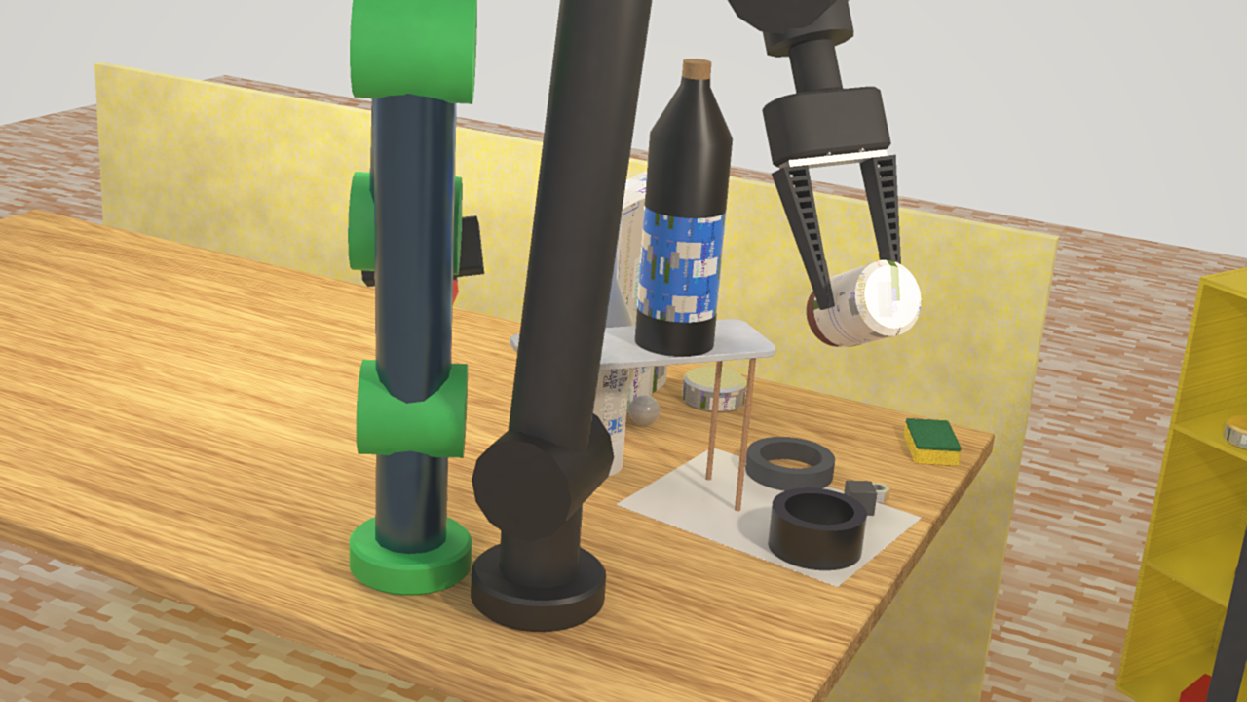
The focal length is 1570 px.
Question: How far away does the ball near x=644, y=410 sit from the point where this was shot (feet)?
Answer: 6.5 feet

Question: Of the bottle near x=684, y=219 and the can near x=703, y=389, which has the smaller depth?
Answer: the bottle

Question: From this vantage point, how far off is the sponge near x=932, y=442 (feet)?
Answer: 6.4 feet

Question: Please report the distance between the lens and the surface at x=464, y=478. [feet]
Answer: 6.0 feet

Question: Camera-to-surface at x=401, y=186 range (feet)?
Answer: 4.6 feet

Question: Does the surface at x=889, y=162 or the surface at x=504, y=410 sit farther from the camera?
Answer: the surface at x=504, y=410

Question: More than 2 feet between the camera and the surface at x=565, y=475?
Answer: yes

